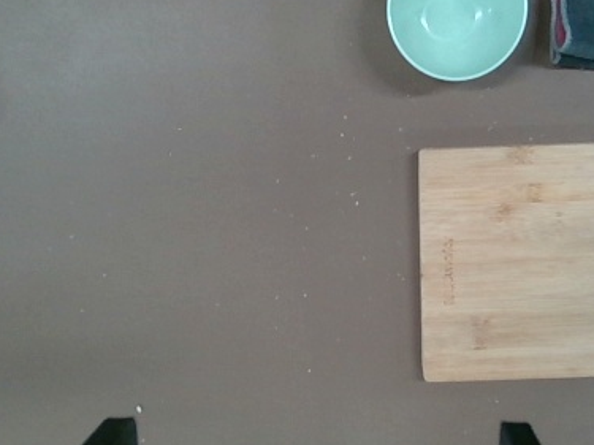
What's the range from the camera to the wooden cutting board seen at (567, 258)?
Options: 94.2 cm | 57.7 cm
57.7 cm

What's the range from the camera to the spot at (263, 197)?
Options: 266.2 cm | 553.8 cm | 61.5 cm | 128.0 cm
61.5 cm

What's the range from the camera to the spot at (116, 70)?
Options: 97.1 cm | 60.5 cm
60.5 cm

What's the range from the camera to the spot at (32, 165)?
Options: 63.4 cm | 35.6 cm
63.4 cm

